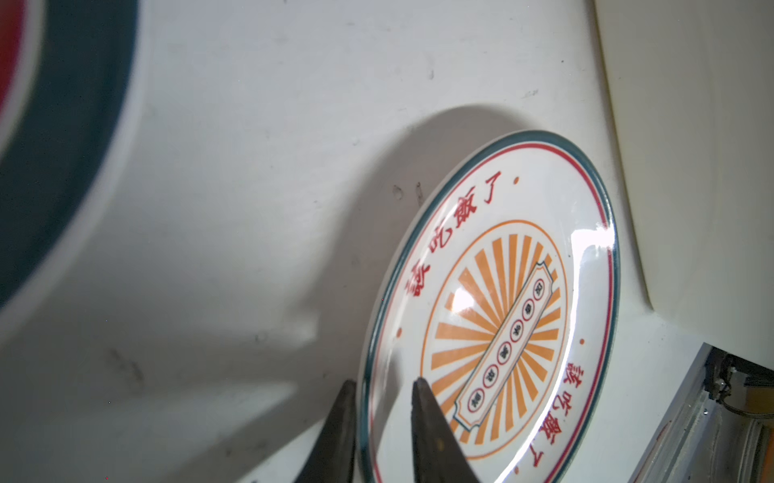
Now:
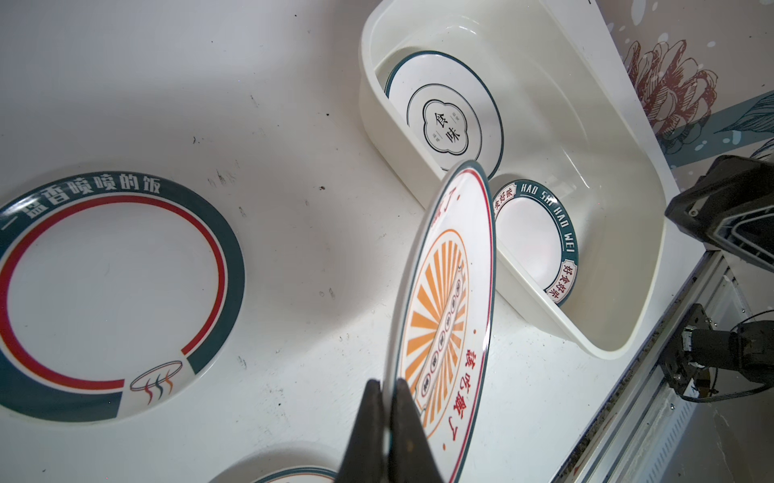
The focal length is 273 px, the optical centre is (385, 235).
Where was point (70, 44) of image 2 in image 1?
out of view
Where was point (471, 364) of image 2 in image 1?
moved
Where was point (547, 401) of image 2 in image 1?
[632, 414]
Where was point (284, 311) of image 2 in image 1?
[294, 220]
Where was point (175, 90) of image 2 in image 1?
out of view
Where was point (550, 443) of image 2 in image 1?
[621, 464]
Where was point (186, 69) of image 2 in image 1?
out of view
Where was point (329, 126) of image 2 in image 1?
out of view
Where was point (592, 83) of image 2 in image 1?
out of view
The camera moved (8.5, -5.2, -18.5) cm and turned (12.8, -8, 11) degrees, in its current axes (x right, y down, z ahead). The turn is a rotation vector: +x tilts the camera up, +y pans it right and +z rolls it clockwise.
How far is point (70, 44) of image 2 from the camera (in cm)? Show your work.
Match in image 1: out of view, so can't triangulate
Depth by eye ≈ 23.9 cm
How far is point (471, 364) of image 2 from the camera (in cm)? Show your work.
Match in image 1: it moved, so can't triangulate
Depth by eye ≈ 21.3 cm
